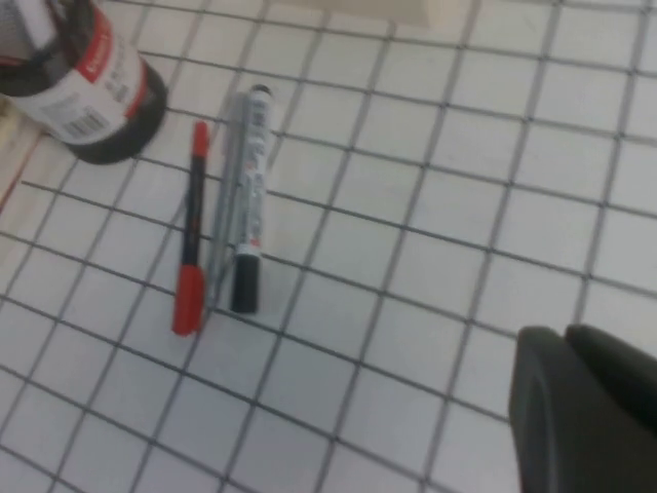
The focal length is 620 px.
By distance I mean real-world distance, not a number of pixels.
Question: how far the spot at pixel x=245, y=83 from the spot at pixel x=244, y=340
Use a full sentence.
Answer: The distance separating the spot at pixel x=245, y=83 and the spot at pixel x=244, y=340 is roughly 18.3 cm.

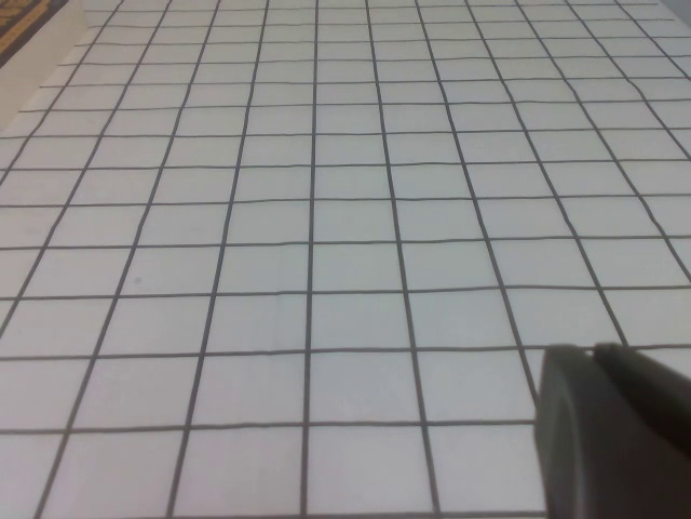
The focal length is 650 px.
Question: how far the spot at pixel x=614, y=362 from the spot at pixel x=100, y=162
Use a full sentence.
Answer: The distance separating the spot at pixel x=614, y=362 and the spot at pixel x=100, y=162 is roughly 38.8 cm.

